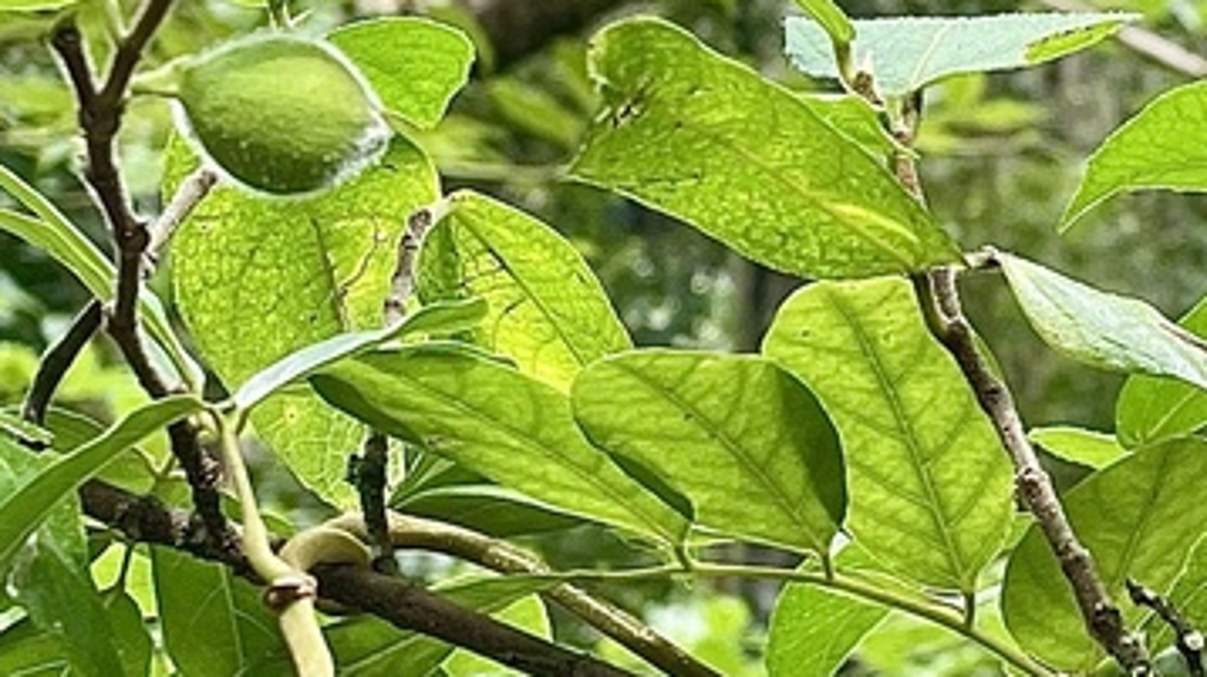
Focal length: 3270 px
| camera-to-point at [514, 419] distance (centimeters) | 41.5 |
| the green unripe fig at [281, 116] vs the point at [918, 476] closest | green unripe fig at [281, 116] |
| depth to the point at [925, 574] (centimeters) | 44.0 |
